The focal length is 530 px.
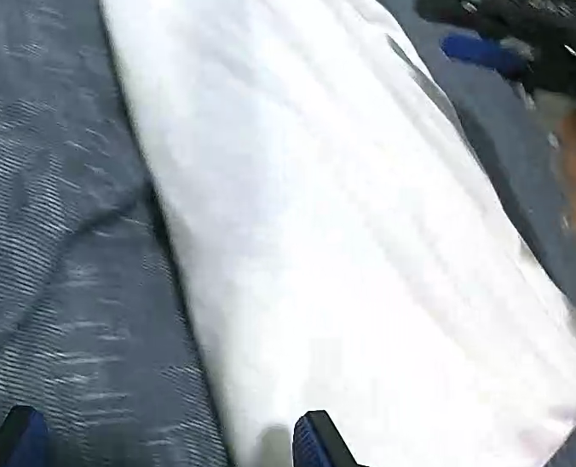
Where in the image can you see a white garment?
(320, 208)

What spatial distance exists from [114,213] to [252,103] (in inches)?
2.71

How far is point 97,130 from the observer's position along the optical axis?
0.176m

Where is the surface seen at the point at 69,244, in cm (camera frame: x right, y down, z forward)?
(-6.7, 0.3, 15.0)

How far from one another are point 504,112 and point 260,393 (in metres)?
0.505

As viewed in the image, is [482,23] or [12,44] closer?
[12,44]

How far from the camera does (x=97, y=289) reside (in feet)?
0.492

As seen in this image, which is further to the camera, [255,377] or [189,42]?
[189,42]

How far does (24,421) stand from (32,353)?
34mm

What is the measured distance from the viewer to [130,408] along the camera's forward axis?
0.137 metres

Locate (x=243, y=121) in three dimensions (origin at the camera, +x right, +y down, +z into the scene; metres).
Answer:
(-0.016, -0.042, 0.190)

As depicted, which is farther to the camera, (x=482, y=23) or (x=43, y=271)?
(x=482, y=23)

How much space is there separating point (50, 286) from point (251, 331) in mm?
62

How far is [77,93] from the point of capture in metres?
0.177

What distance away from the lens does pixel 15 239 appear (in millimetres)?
139

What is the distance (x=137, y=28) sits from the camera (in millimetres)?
192

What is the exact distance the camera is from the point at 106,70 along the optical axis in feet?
0.632

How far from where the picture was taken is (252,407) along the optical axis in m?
0.148
